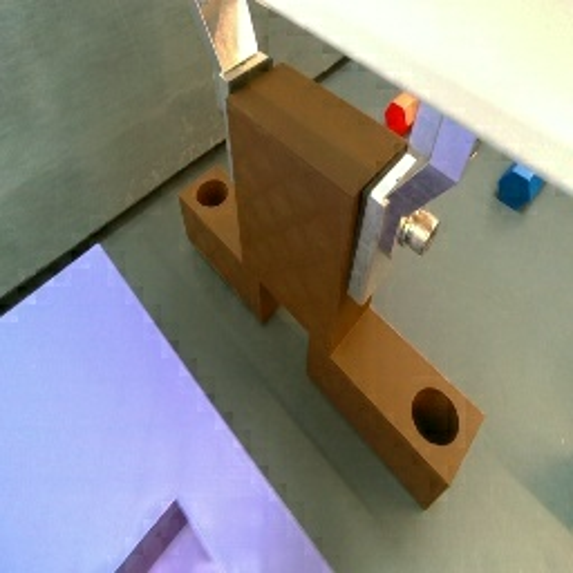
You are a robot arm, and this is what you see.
Question: The surface at (x=186, y=359) is how far from the camera? No need to be exact.
Answer: around 20 centimeters

Question: Distance from camera to the surface at (x=74, y=247): does it exceed 39 centimeters?
Answer: no

Question: From the camera, how far is the surface at (x=323, y=280)? No need to be exact.
Answer: around 15 centimeters

Question: What distance separates the surface at (x=486, y=381) from the camera? No need to be exact.
Answer: around 18 centimeters

Question: How much distance separates the camera from the surface at (x=25, y=294)? No need to be exact.
Answer: around 22 centimeters

Question: Verify: the surface at (x=182, y=184) has smaller depth from the camera than the surface at (x=390, y=236).
Answer: no

Question: Compute the norm of the vector from the surface at (x=390, y=236) to the surface at (x=486, y=381). No need to be exact.
Answer: around 11 centimeters

